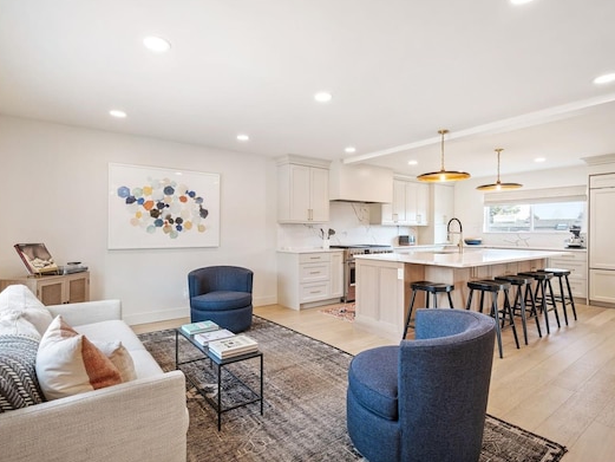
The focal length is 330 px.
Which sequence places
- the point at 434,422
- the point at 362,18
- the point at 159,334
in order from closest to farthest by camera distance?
the point at 434,422 → the point at 362,18 → the point at 159,334

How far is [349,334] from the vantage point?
3.88 m

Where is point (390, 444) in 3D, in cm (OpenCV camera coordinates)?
(41, 105, 162)

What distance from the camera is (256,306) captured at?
17.3 ft

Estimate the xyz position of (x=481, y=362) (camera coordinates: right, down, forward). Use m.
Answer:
(0.82, 0.62, 1.57)

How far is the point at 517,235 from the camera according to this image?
22.8 ft

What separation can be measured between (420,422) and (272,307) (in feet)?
12.7

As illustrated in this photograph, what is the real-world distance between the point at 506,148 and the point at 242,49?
4147 millimetres

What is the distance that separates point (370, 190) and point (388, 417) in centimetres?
486

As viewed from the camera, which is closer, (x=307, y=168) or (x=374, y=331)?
(x=374, y=331)

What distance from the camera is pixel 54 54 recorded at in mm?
2273

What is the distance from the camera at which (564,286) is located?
594 cm

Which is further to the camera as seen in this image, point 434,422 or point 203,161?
point 203,161

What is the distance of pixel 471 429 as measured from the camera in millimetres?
1610

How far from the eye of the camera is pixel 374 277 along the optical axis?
13.2 feet

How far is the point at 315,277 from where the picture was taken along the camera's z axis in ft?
17.3

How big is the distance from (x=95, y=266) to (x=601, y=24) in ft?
16.5

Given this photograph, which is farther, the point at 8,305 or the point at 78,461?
the point at 8,305

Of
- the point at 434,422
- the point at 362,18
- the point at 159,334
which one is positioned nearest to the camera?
the point at 434,422

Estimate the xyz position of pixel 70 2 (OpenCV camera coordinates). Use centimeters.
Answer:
(-127, -122, 176)

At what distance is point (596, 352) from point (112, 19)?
16.3 ft

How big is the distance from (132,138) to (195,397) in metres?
3.33

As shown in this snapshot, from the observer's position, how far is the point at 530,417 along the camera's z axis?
221 cm
